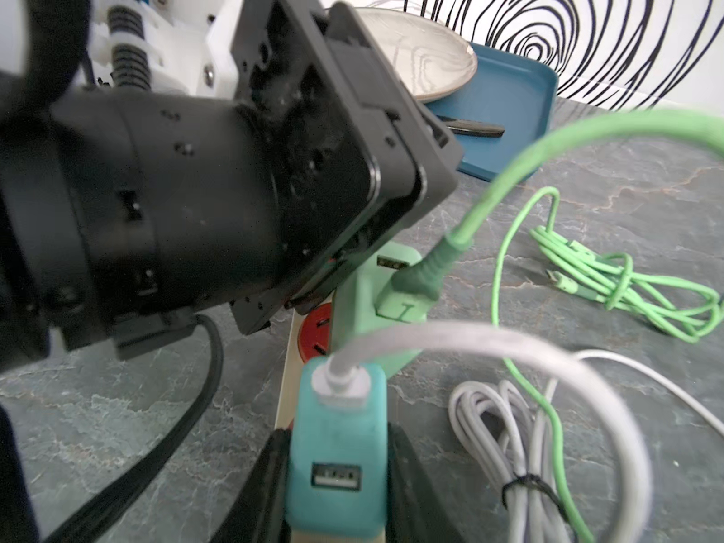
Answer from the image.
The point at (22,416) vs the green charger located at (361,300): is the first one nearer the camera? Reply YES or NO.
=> NO
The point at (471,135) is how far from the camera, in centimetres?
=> 30 cm, roughly.
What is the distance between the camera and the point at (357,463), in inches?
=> Close to 3 in.
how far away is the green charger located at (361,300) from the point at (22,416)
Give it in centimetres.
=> About 18 cm apart.
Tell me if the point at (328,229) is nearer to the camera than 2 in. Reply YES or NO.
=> NO
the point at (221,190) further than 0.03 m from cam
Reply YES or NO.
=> YES
